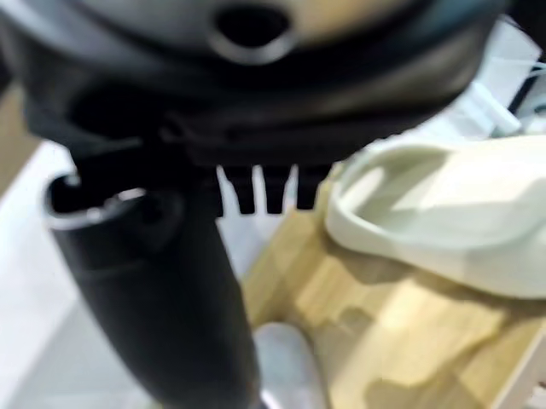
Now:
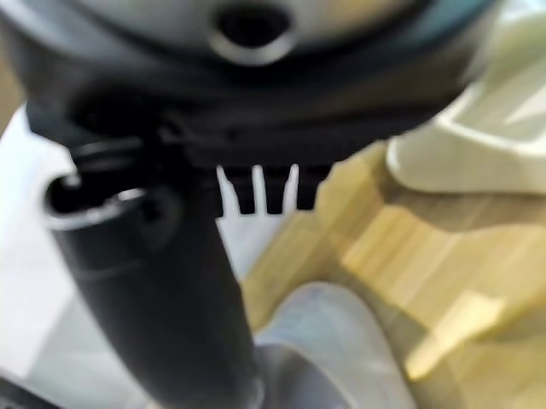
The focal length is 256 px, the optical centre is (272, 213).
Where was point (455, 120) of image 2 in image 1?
[358, 209]
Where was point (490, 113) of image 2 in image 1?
[377, 208]
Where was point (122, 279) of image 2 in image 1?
on the gripper
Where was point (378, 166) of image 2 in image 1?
[321, 225]
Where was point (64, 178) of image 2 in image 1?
on the gripper
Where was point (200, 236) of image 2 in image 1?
on the gripper
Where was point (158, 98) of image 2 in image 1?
on the gripper
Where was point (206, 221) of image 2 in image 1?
on the gripper
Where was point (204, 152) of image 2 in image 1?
on the gripper
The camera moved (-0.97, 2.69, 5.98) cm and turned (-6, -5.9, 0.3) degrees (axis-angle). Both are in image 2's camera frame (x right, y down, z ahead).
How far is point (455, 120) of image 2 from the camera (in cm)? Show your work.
In image 1: (358, 209)
Lens distortion: small
With the camera's turn undone = (358, 209) rotated by (6, 5.9, -0.3) degrees = (389, 181)
Disparity in x = 389 − 455 = -66 px
Pixels from centre = 389 − 272 = 117 px
Depth = (focal length × move right − pixels from centre × move ahead) ÷ disparity = (256 × (-0.97) − 117 × 5.98) ÷ (-66) = (-248.32 − 699.66) ÷ (-66) = -947.98 ÷ (-66) = 14.4 cm
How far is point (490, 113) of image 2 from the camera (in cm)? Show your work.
In image 1: (377, 208)
Lens distortion: small
With the camera's turn undone = (377, 208) rotated by (6, 5.9, -0.3) degrees = (410, 179)
Disparity in x = 410 − 490 = -80 px
Pixels from centre = 410 − 272 = 138 px
Depth = (focal length × move right − pixels from centre × move ahead) ÷ disparity = (256 × (-0.97) − 138 × 5.98) ÷ (-80) = (-248.32 − 825.24) ÷ (-80) = -1073.56 ÷ (-80) = 13.4 cm
